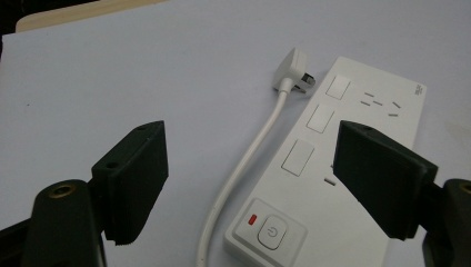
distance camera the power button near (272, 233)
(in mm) 144 mm
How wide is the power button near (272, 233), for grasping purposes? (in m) 0.013 m
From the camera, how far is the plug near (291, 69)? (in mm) 224 mm
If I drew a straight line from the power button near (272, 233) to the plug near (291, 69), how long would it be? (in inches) 5.8 in
